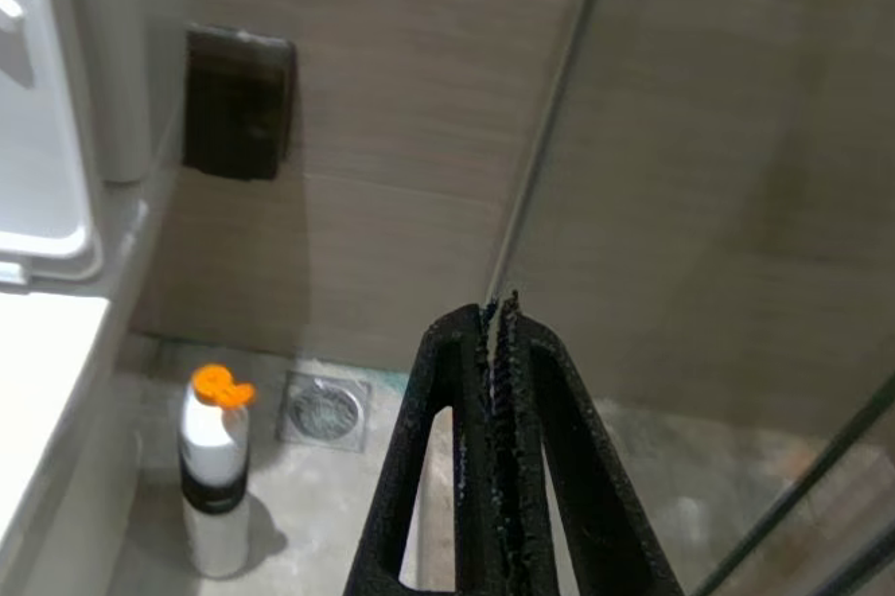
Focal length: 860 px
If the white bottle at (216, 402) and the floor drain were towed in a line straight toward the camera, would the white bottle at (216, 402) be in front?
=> yes
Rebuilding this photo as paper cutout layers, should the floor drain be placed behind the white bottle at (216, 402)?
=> yes
